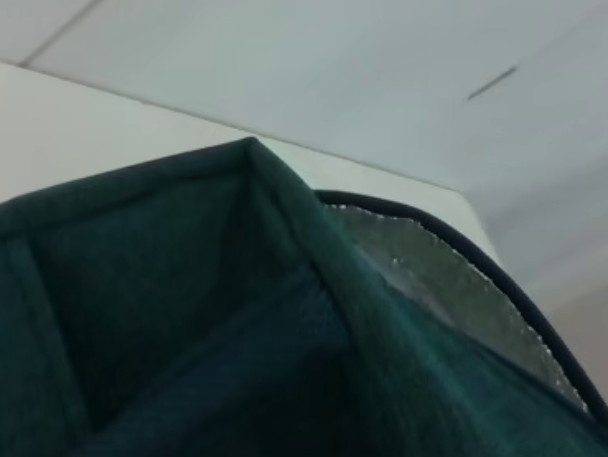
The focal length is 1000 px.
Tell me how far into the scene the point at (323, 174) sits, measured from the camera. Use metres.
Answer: 0.771 metres.
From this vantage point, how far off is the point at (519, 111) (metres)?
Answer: 0.862 metres.
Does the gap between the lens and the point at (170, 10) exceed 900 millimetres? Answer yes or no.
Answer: No.
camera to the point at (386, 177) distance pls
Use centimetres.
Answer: 86.9 centimetres.
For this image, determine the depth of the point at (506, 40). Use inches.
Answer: 28.5 inches.
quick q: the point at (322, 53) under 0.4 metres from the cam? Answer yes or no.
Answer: No.
